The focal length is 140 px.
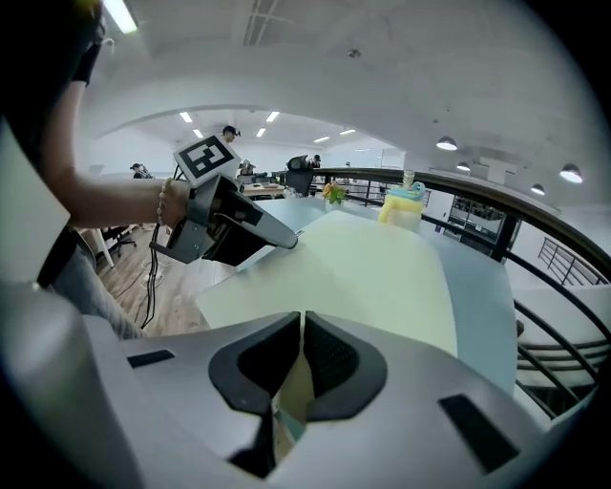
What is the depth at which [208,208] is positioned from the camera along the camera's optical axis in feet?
0.438

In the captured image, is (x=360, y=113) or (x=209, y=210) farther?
(x=360, y=113)

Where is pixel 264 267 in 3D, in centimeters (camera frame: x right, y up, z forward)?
(-4.6, -2.9, 15.8)

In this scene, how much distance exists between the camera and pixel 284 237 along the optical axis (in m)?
0.182

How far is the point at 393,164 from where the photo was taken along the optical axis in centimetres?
451.3

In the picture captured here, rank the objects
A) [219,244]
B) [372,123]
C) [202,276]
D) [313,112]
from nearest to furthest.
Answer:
[219,244], [202,276], [313,112], [372,123]

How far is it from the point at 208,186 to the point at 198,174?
2.0 centimetres

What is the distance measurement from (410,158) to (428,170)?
1.296 meters

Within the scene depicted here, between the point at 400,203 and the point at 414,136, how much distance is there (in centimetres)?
506.9

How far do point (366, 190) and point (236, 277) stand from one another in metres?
4.620

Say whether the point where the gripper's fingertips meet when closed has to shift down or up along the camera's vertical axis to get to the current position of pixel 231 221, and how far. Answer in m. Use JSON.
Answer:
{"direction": "up", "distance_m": 0.078}

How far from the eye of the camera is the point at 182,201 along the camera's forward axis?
135mm

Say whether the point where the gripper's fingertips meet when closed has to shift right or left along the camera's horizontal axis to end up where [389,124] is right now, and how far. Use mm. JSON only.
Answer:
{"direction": "right", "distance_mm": 2118}

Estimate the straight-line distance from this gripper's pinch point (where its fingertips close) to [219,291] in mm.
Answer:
91

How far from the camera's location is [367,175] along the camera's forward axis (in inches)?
37.22

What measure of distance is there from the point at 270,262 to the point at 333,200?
1.644 feet

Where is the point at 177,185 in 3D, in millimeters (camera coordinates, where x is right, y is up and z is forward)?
(-154, 68, 133)

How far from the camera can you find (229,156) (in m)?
0.144

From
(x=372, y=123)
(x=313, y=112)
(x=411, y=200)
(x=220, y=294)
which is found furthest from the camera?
(x=372, y=123)

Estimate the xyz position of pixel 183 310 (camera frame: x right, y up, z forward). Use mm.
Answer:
(-921, -522, 839)

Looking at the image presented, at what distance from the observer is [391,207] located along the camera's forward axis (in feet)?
1.032

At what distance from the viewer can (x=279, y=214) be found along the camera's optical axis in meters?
0.625

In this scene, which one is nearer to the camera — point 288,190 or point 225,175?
point 225,175

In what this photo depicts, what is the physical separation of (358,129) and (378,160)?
2701 mm

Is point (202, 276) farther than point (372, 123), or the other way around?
point (372, 123)

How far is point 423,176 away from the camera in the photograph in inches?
23.66

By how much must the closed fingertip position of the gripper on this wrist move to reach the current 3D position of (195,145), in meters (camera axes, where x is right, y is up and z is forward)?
(-0.126, 0.170, 0.023)
